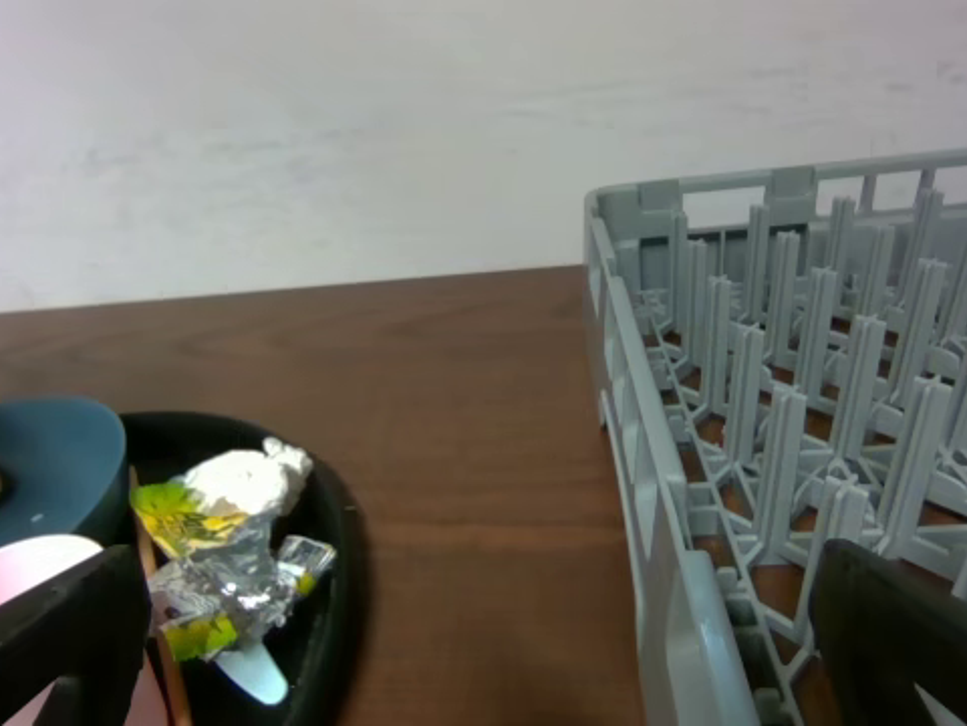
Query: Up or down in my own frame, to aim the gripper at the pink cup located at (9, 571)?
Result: down
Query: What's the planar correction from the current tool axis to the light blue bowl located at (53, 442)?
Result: left: 10.5 inches; down: 5.6 inches
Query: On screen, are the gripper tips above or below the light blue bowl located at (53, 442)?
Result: below
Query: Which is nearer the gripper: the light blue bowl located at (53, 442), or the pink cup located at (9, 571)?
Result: the pink cup
